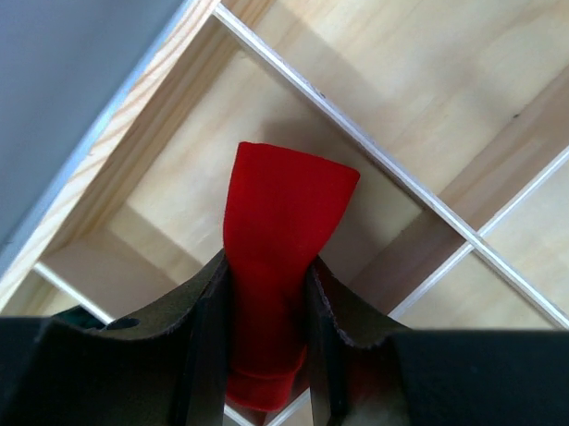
Pixel 234,296 is at a depth of 9 cm.
The range from the camera to pixel 414,201 is 16 cm.
Of pixel 302,399 and pixel 146,179, nearest the camera position is pixel 302,399.
Pixel 146,179 lies at a distance from pixel 302,399 of about 15 cm.
Relative to the camera, pixel 386,50 sits at a depth of 15 cm.
Pixel 77,44 and pixel 274,90 sit about 8 cm from each other.
Relative to the camera, pixel 274,90 sits at a depth of 15 cm.
